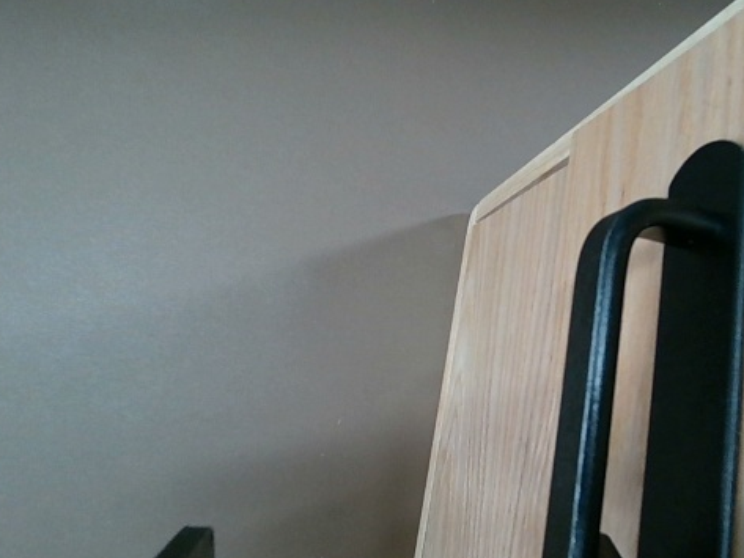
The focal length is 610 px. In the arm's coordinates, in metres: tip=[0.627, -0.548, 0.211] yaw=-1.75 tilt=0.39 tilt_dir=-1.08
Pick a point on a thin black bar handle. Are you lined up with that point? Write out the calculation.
Thin black bar handle: pixel (666, 219)
Where the gripper would land: (303, 426)
Offset right in the image ≈ 0.056 m
Offset up in the image ≈ 0.072 m
Image right, in the arm's axes = (cos(yaw), sin(yaw)) = (cos(-1.75), sin(-1.75)) = (-0.178, -0.984)
Image up, in the arm's axes = (-sin(yaw), cos(yaw)) = (0.984, -0.178)
Move = offset right × image right + offset up × image up = 0.056 × (-0.178, -0.984) + 0.072 × (0.984, -0.178) = (0.061, -0.068) m
Goal = tip + move = (0.627, -0.548) + (0.061, -0.068) = (0.688, -0.616) m
Distance to move = √(0.061² + (-0.068)²) = 0.091 m
Lined up (within 0.02 m)? 0.091 ≥ 0.02, so no
